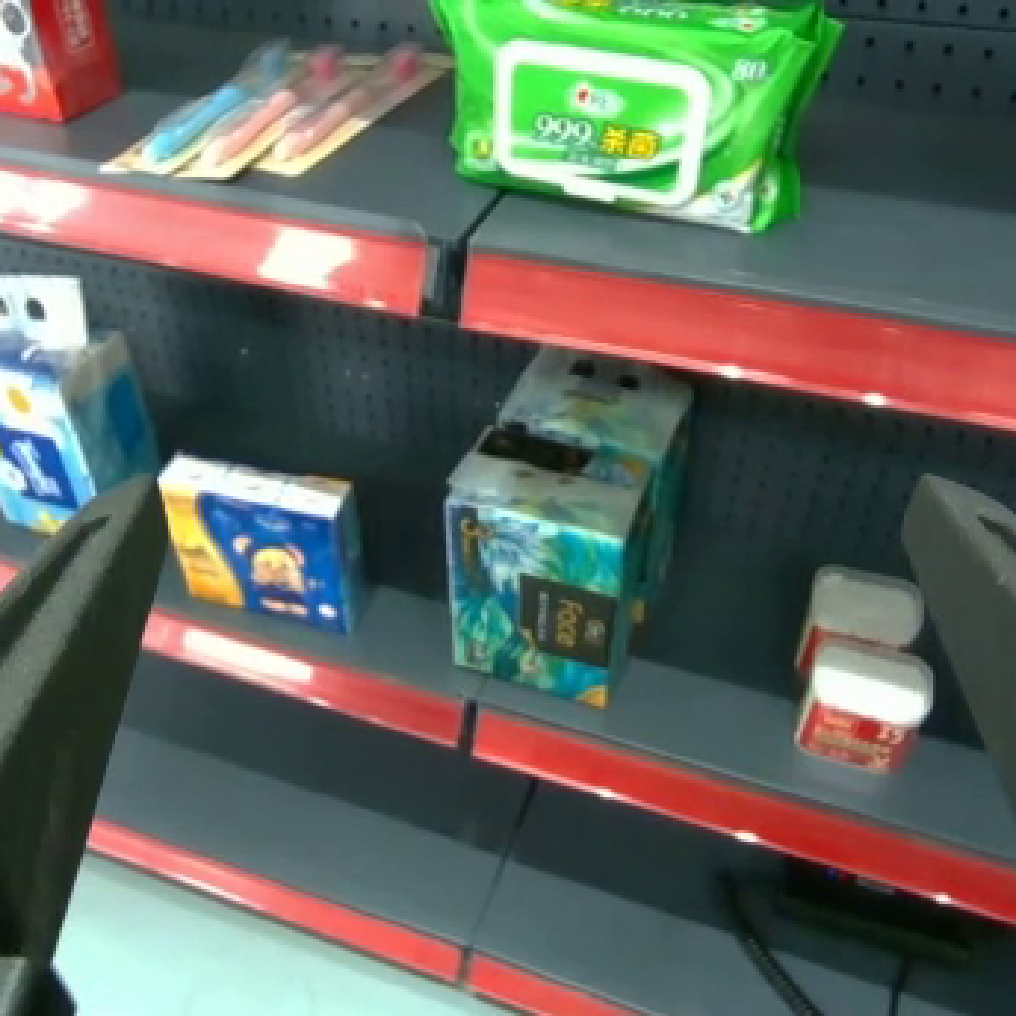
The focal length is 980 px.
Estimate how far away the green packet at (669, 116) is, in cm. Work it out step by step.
Real size ≈ 18.0 cm
Opposite edges: (459, 116), (798, 116)
Size in pixels = 798 − 459 = 339 px
Depth = focal length × real size ÷ size in pixels = 980 × 18.0 ÷ 339 = 52.0 cm
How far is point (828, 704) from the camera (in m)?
0.711
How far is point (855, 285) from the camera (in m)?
0.474
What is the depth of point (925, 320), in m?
0.447
